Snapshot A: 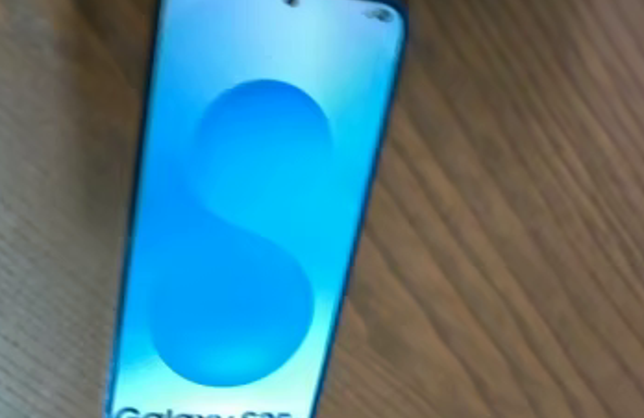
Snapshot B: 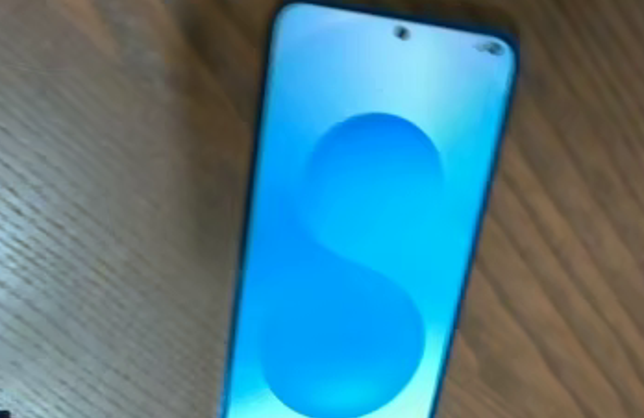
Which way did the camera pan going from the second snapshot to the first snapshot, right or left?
right
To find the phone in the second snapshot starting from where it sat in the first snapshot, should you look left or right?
right
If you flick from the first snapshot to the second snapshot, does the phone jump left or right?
right
